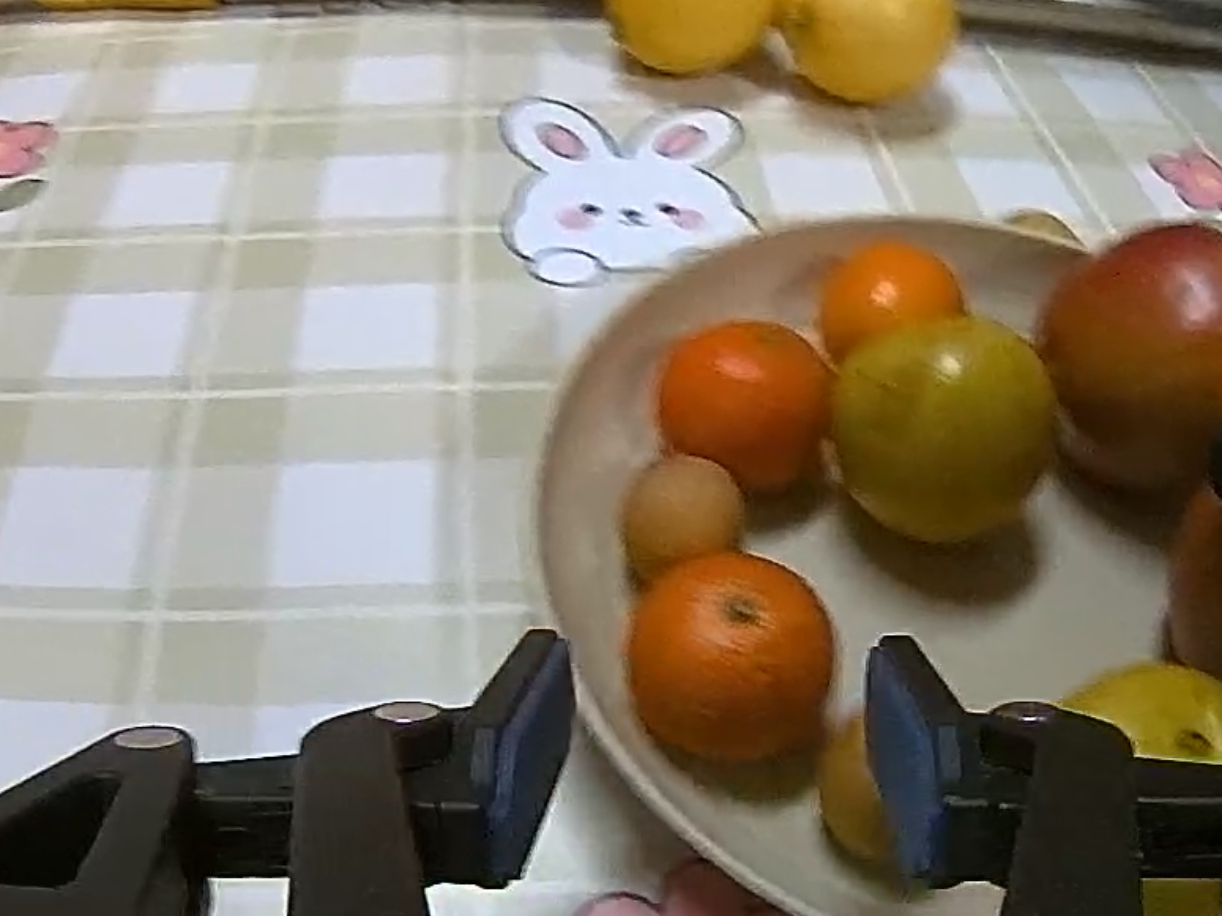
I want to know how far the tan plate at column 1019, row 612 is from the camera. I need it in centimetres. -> about 24.2 centimetres
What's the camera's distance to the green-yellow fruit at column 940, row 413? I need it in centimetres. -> about 22.4 centimetres
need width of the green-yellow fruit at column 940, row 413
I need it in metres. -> about 0.045 metres
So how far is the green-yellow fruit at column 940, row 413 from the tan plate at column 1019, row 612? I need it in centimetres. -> about 5.1 centimetres
